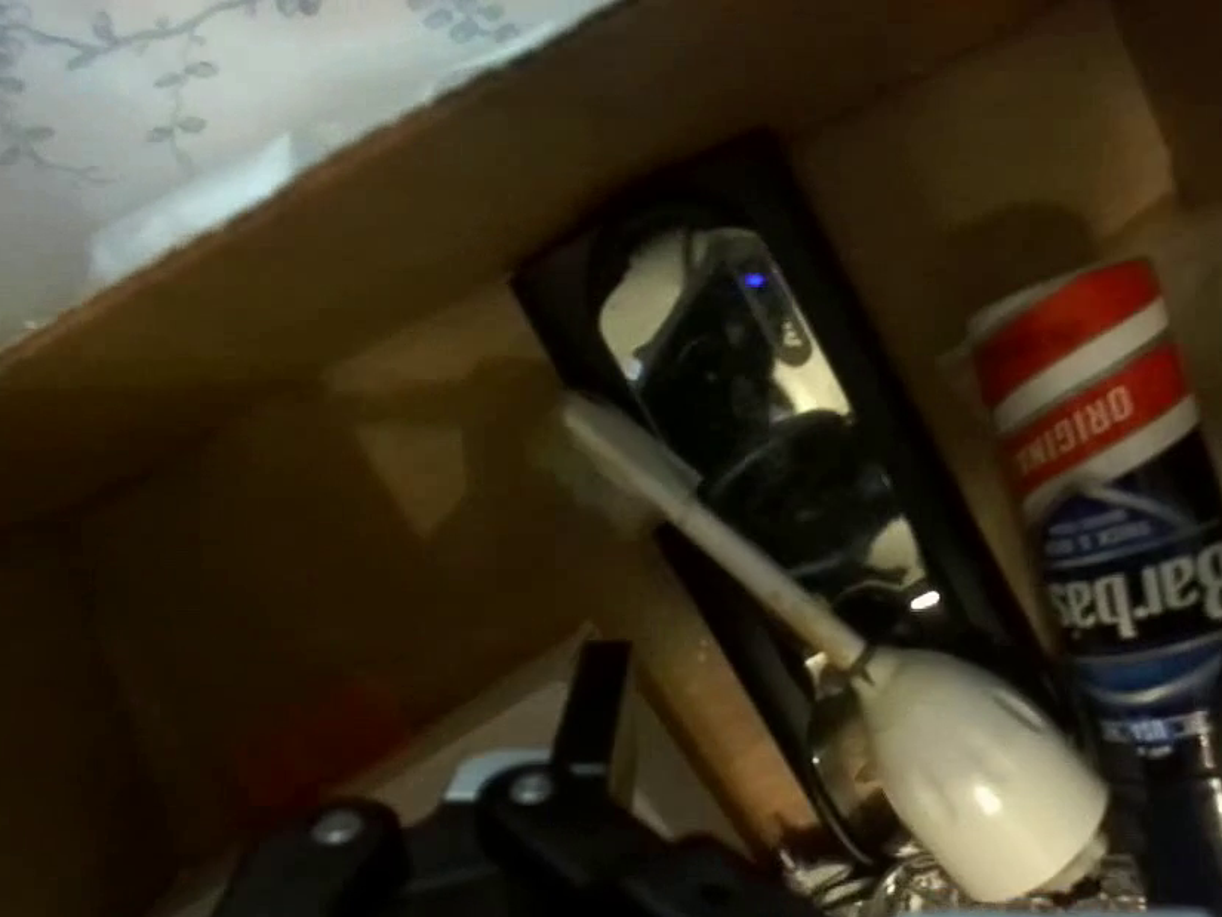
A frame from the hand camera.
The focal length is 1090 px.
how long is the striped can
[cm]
roughly 8.6cm
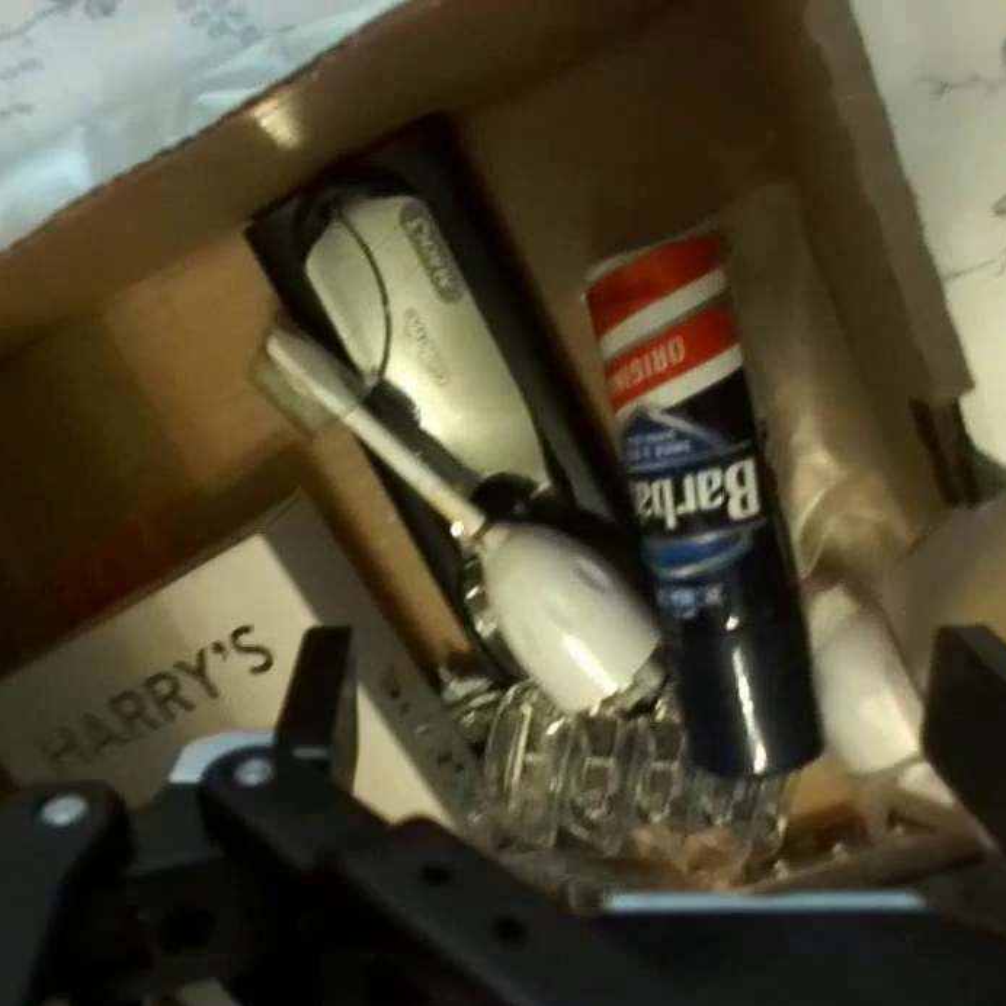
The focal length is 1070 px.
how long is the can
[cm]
roughly 12.5cm
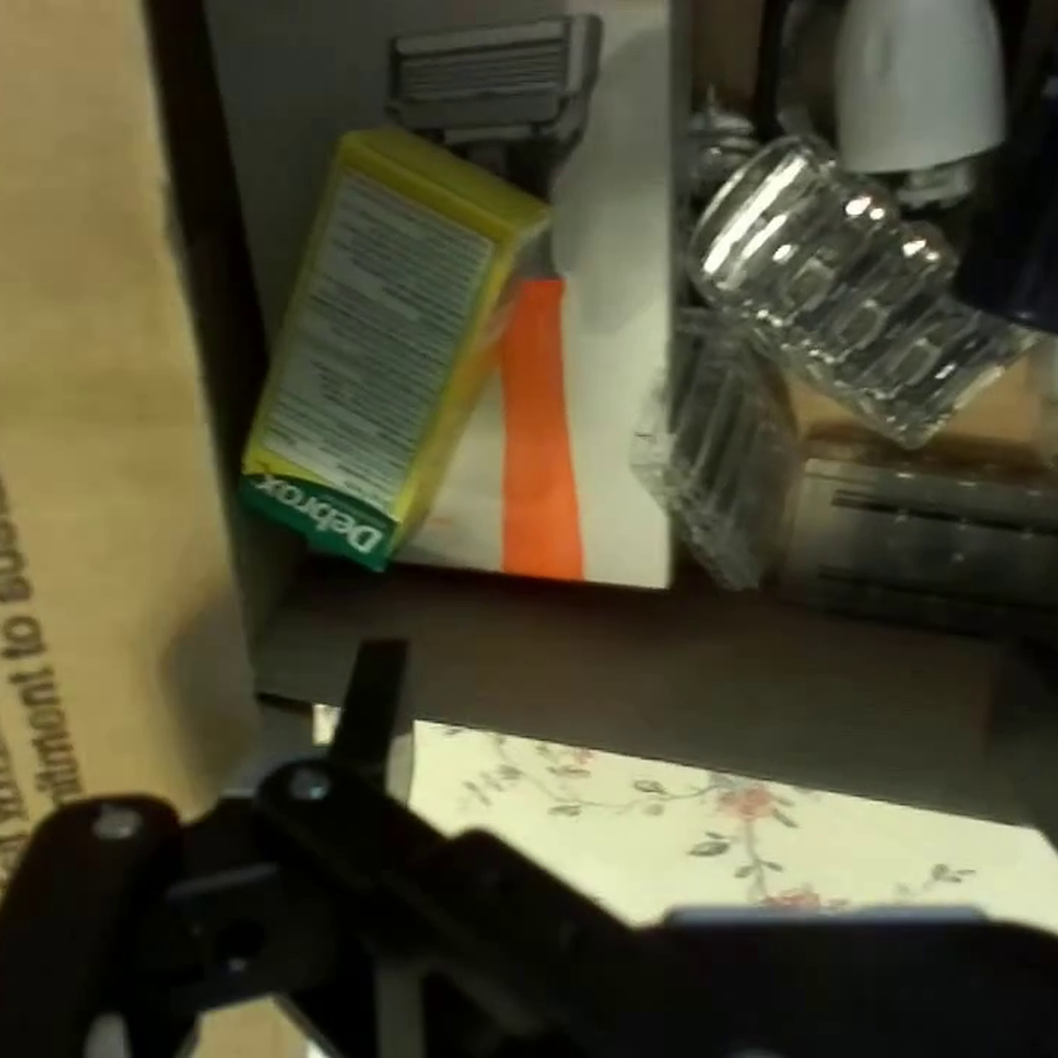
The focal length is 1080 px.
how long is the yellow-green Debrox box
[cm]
roughly 10.4cm
